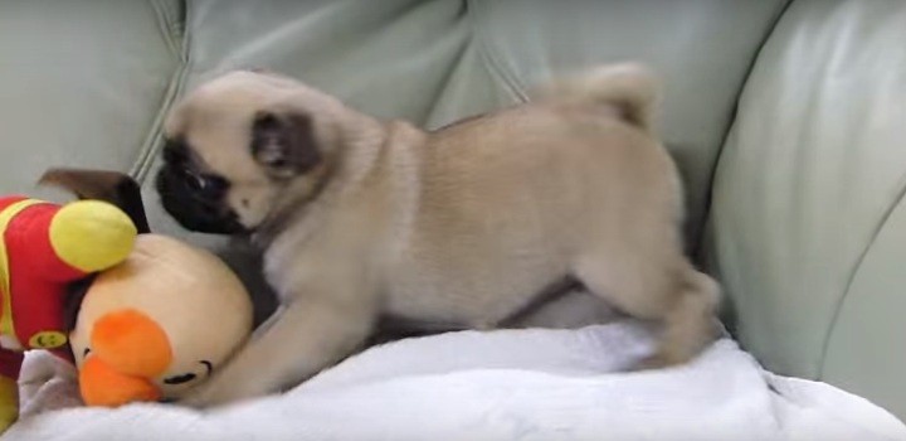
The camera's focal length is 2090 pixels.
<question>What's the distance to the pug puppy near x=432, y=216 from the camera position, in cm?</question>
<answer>The camera is 113.3 cm from the pug puppy near x=432, y=216.</answer>
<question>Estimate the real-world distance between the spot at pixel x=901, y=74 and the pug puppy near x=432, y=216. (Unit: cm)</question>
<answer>About 26.0 cm.</answer>
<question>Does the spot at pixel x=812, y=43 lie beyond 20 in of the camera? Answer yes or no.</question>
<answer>yes</answer>
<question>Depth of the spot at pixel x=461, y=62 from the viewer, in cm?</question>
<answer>Around 124.6 cm.</answer>
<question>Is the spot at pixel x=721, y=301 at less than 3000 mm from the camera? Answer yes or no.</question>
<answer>yes</answer>
